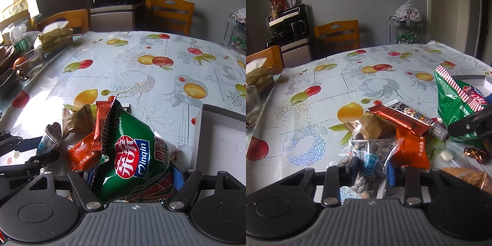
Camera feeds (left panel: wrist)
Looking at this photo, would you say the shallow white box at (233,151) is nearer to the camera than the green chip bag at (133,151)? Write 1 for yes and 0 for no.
0

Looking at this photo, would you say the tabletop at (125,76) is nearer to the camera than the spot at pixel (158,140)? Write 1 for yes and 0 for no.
0

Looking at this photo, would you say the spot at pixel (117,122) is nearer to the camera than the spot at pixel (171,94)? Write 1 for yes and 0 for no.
1

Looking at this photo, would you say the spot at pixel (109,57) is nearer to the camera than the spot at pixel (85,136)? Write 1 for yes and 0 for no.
0

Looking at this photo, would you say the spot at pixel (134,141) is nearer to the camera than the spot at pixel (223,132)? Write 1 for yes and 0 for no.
1

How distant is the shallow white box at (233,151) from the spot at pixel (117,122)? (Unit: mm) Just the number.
216

